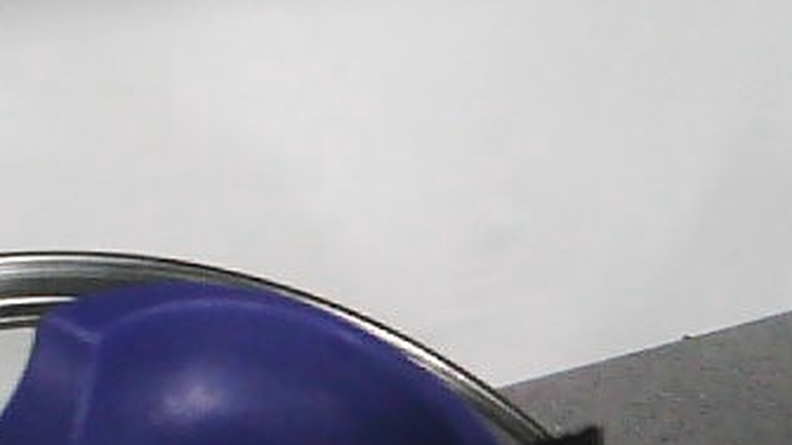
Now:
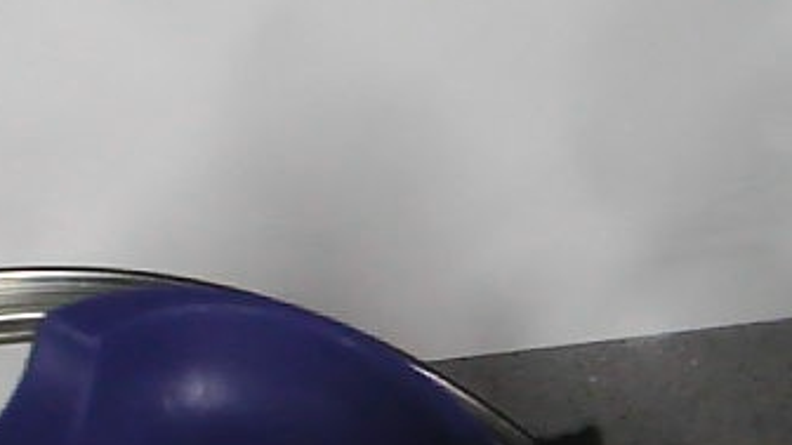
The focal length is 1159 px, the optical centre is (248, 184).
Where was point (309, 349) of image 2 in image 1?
moved
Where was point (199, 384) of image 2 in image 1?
moved
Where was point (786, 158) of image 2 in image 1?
[519, 231]
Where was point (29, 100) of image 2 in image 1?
out of view
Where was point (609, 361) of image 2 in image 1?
hidden
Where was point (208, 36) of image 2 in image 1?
out of view
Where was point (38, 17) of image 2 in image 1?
out of view
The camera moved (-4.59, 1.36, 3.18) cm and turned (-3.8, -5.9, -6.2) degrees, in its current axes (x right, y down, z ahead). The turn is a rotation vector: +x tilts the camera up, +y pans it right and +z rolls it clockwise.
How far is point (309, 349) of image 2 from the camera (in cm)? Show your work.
In image 1: it moved, so can't triangulate
Depth by eye ≈ 12.5 cm
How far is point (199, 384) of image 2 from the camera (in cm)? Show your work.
In image 1: it moved, so can't triangulate
Depth by eye ≈ 12.2 cm
